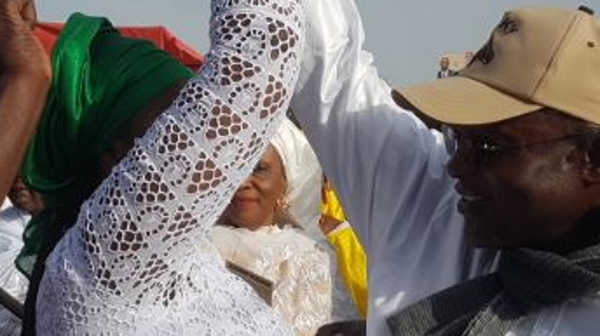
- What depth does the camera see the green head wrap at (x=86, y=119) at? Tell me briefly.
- Depth: 1.43 m.
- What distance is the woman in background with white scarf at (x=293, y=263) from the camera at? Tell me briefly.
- The depth is 2.72 m.
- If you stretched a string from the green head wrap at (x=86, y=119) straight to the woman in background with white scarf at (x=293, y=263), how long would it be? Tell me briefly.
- ~1.35 m
